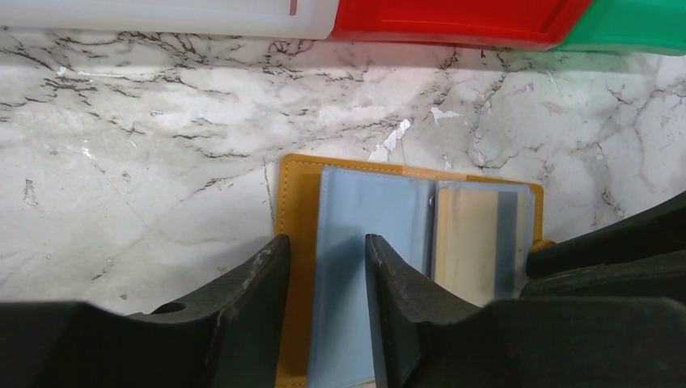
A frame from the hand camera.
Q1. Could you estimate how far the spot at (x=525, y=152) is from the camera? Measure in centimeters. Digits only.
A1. 20.8

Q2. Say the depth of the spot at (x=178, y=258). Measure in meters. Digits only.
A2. 0.140

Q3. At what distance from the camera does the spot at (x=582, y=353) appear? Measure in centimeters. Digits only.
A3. 3.1

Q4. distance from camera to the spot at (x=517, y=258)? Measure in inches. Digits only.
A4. 7.7

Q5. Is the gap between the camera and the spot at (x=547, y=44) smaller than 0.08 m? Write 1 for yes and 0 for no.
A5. 0

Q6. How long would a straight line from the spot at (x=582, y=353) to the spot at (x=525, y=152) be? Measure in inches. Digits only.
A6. 7.9

